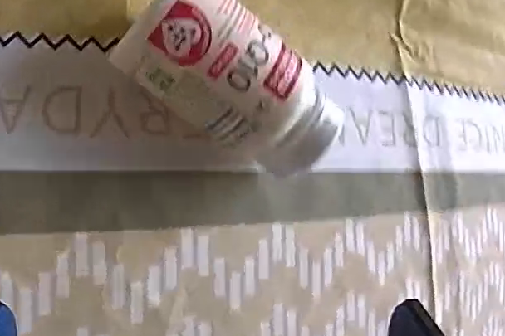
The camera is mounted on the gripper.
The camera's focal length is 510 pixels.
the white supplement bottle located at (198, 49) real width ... 4.3 centimetres.
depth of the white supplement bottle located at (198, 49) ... 15.8 centimetres.
